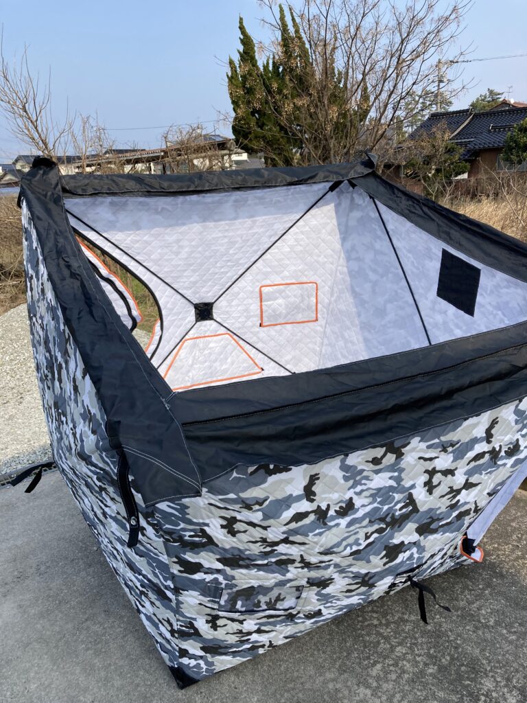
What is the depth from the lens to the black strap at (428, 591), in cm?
166.7
